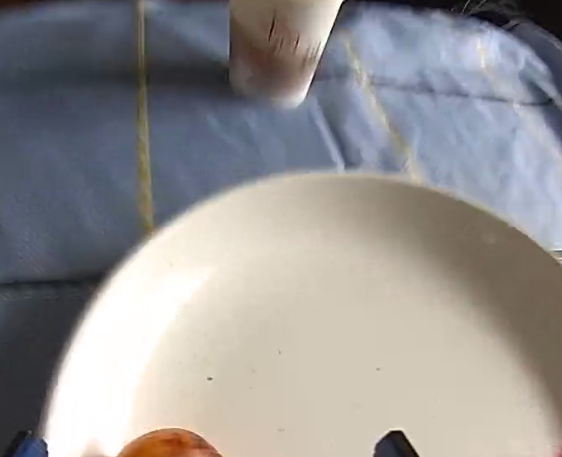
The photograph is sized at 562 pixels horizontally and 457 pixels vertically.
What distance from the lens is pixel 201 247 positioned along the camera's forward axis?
0.638 feet

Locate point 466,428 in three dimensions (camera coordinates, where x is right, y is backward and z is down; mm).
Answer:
(81, -193, 80)

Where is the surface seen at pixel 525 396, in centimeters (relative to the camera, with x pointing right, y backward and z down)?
(11.7, -20.9, 7.3)

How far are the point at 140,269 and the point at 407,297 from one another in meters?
0.122

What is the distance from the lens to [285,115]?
1.049ft

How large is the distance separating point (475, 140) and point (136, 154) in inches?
9.34

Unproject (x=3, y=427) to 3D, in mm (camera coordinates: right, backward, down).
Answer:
(-102, -157, 72)

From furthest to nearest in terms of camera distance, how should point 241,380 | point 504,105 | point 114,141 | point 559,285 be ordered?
point 504,105
point 114,141
point 559,285
point 241,380

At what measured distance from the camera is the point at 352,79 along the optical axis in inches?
14.20

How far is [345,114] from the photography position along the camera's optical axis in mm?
333

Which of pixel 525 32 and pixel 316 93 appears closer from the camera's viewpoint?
pixel 316 93

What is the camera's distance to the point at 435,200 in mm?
239

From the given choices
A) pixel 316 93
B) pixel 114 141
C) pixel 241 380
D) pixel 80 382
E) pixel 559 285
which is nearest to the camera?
pixel 80 382

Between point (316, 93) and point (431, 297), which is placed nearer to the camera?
point (431, 297)

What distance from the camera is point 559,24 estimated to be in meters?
1.196

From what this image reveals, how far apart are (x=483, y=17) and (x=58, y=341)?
129.2cm

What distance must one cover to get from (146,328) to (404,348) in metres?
0.110

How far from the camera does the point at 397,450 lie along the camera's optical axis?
104 millimetres

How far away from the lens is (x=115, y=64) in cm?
32.8

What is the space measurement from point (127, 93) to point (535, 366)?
28.2cm

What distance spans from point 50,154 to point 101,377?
157 millimetres

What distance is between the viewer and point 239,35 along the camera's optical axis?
29.4cm
